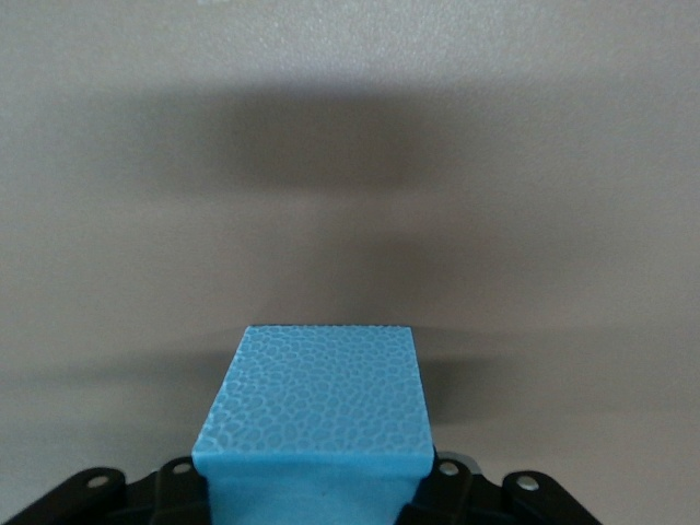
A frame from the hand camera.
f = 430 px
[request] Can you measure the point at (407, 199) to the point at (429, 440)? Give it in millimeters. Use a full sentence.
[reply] In the real scene, the point at (407, 199) and the point at (429, 440) are separated by 70 millimeters, point to point.
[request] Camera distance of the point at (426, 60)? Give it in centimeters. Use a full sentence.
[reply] The estimated depth of the point at (426, 60) from the camera is 11.6 centimeters.
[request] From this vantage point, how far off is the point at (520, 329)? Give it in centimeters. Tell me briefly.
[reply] The point at (520, 329) is at a depth of 15.4 centimeters.
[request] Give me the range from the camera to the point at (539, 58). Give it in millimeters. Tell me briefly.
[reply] The depth of the point at (539, 58) is 116 millimeters.
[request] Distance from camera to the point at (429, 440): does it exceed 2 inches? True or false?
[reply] True
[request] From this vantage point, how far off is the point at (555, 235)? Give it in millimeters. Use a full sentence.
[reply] The distance from the camera to the point at (555, 235) is 138 millimeters.
